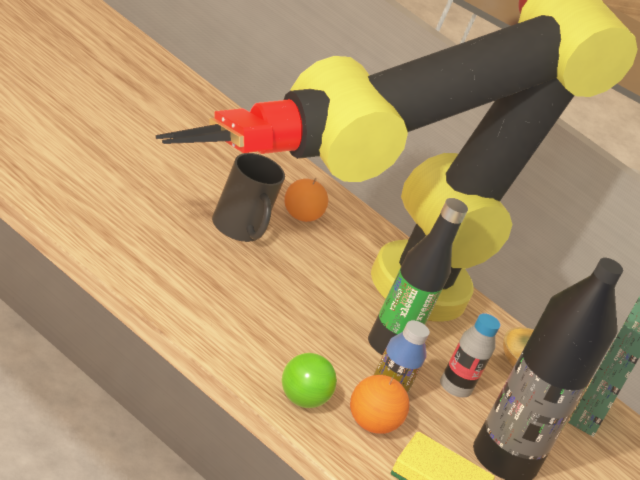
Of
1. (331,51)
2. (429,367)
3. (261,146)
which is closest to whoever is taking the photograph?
(261,146)

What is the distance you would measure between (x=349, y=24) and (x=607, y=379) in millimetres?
859

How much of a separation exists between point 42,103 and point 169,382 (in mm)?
966

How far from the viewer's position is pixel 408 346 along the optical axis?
7.658 feet

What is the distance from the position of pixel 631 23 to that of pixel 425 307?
1411 millimetres

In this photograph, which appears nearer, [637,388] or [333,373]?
[333,373]

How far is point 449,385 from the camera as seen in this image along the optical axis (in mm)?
2440

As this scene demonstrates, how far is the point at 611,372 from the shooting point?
2.428 m

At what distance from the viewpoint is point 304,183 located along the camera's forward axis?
2.620m

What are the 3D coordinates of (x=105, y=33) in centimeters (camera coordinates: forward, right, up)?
(286.6, -32.2, 31.0)

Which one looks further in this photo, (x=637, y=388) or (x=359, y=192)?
(x=359, y=192)

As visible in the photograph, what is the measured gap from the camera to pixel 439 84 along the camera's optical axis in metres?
2.310

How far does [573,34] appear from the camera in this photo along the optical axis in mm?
2352

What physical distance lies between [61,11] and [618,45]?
91.5 centimetres

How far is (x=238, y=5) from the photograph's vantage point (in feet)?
10.382

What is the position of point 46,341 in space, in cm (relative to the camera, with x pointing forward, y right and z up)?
(366.4, -52.5, -19.5)

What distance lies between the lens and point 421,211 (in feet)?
8.243
